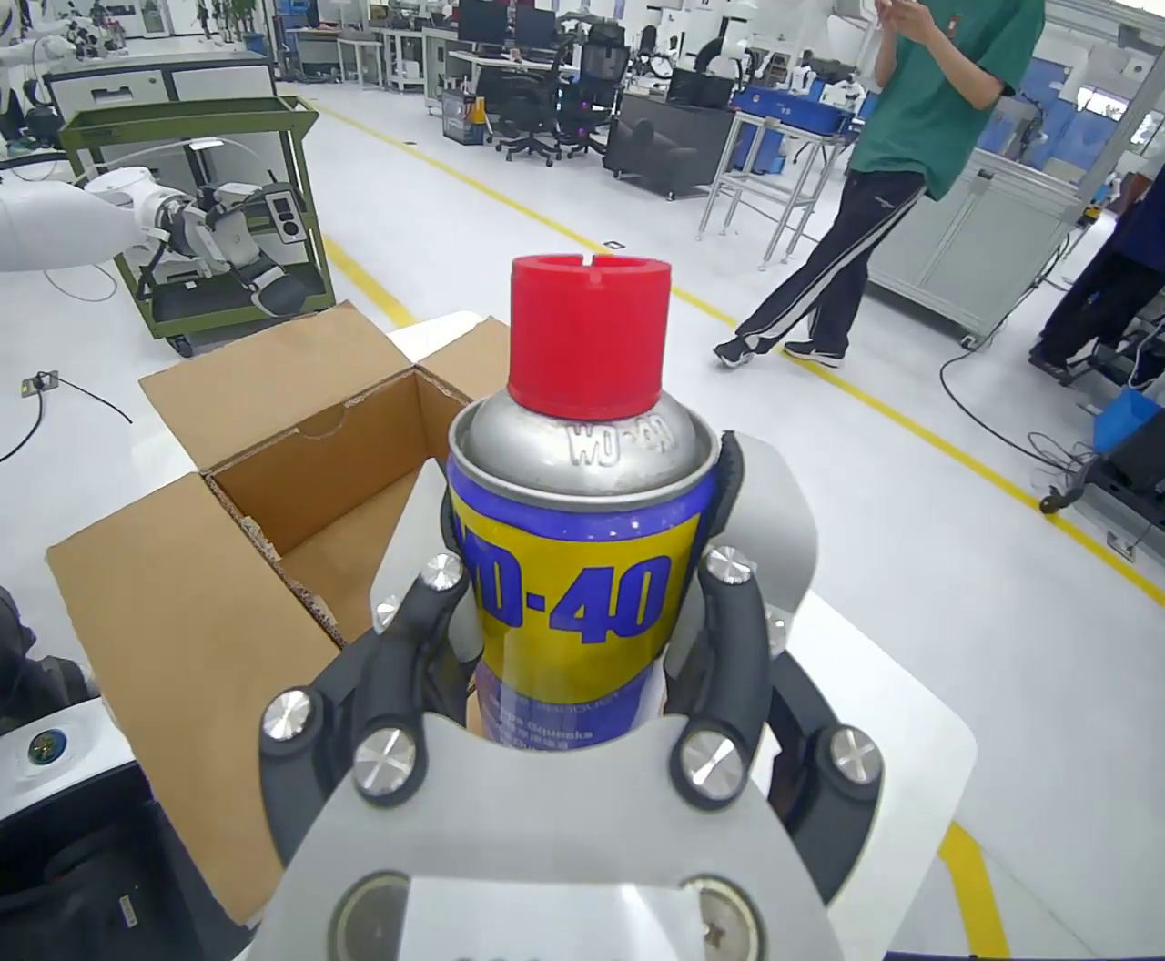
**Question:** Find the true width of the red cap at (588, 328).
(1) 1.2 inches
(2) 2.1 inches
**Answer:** 1

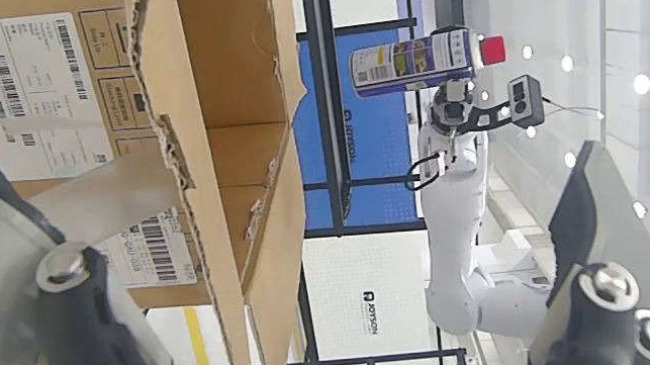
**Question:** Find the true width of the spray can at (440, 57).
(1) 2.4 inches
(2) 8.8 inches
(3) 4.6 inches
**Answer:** 1

